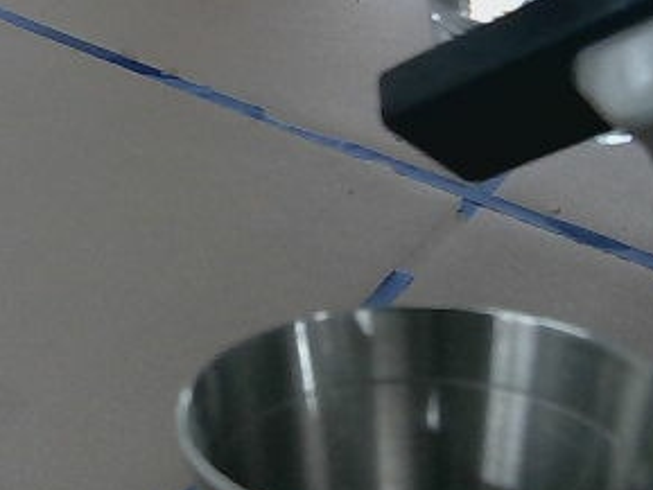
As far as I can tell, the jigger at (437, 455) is 15.3 centimeters from the camera.
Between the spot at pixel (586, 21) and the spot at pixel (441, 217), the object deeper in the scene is the spot at pixel (441, 217).
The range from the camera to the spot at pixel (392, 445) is 15.2 centimeters.
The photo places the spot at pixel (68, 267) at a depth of 46.8 centimeters.
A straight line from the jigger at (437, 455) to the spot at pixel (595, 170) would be 41.1 centimeters long.
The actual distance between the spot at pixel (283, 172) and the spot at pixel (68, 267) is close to 12.1 centimeters.
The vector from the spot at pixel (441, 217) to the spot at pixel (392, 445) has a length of 35.8 centimeters.
